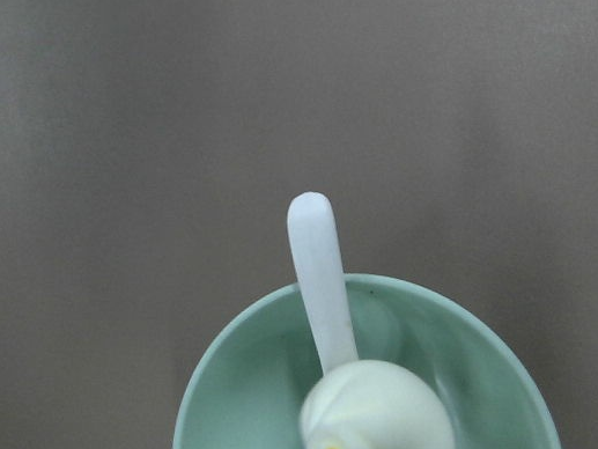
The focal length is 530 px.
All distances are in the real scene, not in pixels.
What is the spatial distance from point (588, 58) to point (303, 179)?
14.0 centimetres

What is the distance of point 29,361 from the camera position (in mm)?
281

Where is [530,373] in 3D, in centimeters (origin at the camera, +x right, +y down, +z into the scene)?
(9.7, 6.2, 22.5)

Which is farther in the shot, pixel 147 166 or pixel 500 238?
pixel 147 166

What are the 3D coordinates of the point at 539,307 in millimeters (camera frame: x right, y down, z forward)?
(102, 35, 229)

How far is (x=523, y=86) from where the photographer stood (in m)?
0.244

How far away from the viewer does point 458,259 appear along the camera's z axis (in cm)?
23.9

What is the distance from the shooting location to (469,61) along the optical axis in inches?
9.92

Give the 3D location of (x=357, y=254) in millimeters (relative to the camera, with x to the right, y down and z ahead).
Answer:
(28, 14, 250)

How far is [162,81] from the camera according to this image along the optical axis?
289 mm

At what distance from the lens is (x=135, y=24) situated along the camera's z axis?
29.9cm

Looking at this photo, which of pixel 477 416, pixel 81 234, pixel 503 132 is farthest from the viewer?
pixel 81 234

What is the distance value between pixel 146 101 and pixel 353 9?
12.0 centimetres

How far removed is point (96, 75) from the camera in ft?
0.983

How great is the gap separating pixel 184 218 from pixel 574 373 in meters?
0.191

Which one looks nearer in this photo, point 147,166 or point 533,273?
point 533,273

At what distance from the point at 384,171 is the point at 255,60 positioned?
9.1 cm

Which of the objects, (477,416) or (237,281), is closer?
(477,416)

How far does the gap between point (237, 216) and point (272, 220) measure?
1.8cm

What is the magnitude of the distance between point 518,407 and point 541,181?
9.9cm

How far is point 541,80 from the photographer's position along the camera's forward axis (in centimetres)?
24.3

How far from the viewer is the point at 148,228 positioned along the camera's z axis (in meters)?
0.277

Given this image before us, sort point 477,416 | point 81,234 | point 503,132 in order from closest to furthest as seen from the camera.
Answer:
1. point 477,416
2. point 503,132
3. point 81,234
